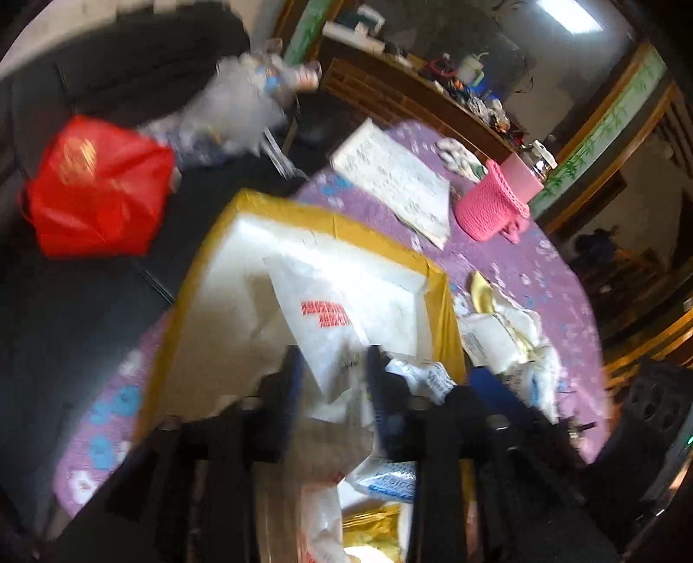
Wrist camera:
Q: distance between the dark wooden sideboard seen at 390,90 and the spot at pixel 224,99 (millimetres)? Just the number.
699
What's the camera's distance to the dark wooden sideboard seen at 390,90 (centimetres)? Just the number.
87.8
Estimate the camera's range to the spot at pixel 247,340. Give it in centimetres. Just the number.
15.6
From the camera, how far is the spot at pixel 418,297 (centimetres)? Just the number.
23.2
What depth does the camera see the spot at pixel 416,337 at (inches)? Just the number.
8.5
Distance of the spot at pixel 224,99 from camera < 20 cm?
Nope
